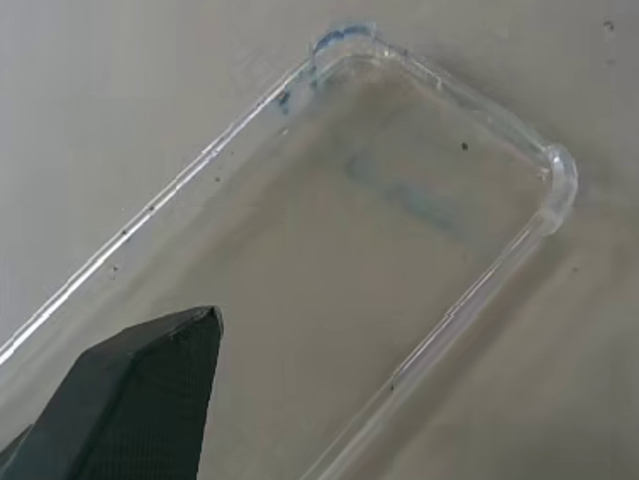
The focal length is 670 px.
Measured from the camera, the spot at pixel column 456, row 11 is 6 in away.
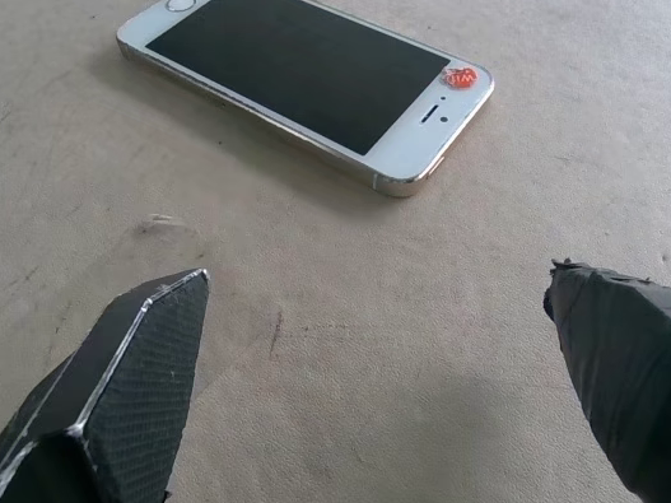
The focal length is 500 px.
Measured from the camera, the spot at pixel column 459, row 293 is 5 in away.
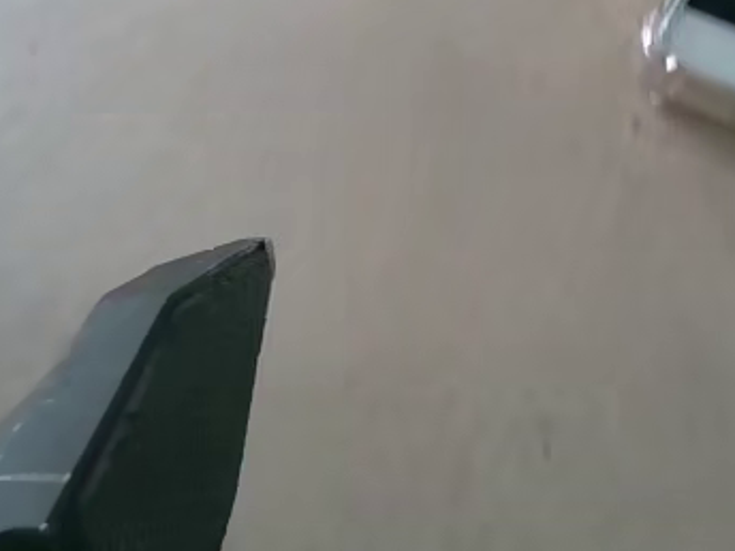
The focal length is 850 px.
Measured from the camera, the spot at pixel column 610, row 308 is 5 in away.
